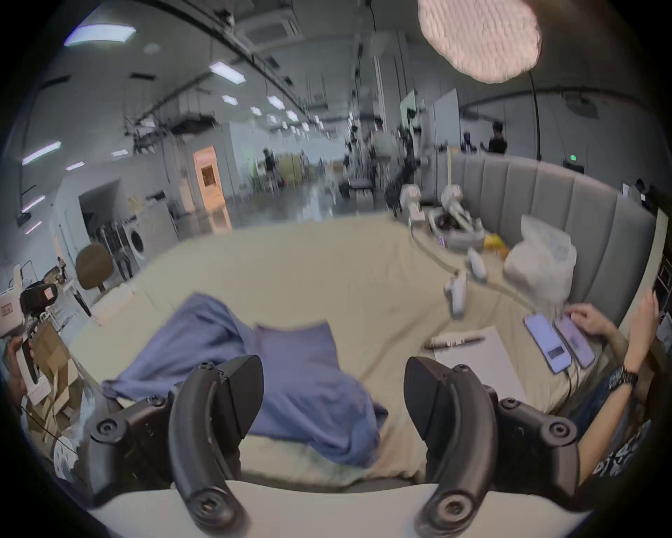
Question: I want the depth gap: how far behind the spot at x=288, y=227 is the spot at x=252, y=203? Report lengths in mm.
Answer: 4330 millimetres

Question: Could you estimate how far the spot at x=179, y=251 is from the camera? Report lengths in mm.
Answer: 993 millimetres

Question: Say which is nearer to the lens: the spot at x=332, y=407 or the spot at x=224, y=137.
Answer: the spot at x=332, y=407

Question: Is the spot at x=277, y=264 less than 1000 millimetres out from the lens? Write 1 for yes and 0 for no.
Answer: 1

